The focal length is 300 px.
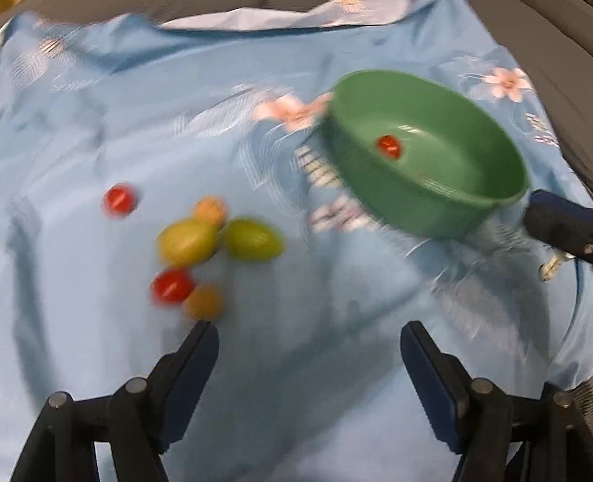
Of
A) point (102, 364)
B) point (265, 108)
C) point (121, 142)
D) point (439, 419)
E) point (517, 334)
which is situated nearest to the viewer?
point (439, 419)

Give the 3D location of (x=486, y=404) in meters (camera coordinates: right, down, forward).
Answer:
(0.049, 0.043, 0.058)

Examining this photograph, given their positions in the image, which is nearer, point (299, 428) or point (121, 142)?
point (299, 428)

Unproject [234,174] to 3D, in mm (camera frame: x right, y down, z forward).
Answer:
(-58, -61, 268)

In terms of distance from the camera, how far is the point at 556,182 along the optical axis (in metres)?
0.341

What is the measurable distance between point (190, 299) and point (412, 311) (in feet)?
0.463

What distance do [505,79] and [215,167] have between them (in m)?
0.650

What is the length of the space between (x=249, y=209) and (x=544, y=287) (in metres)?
0.290

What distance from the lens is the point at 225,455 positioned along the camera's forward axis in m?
0.137

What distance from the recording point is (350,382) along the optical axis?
15.6 cm

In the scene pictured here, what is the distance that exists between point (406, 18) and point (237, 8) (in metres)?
0.364

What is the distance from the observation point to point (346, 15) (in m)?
0.473

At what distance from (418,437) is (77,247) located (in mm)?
299

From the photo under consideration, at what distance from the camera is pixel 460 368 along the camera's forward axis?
0.248 feet

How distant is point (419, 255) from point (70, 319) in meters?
0.288

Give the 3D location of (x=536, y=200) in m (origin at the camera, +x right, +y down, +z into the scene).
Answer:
(0.114, -0.020, 0.108)

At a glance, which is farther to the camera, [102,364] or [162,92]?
[162,92]

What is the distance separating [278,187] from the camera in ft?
0.860

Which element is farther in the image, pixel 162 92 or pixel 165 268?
pixel 162 92

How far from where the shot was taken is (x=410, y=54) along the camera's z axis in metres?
0.541

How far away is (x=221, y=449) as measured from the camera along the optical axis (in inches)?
5.49

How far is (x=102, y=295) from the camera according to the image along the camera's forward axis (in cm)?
19.0

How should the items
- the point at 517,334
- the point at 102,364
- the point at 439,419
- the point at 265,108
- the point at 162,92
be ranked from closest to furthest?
the point at 439,419 < the point at 102,364 < the point at 517,334 < the point at 265,108 < the point at 162,92
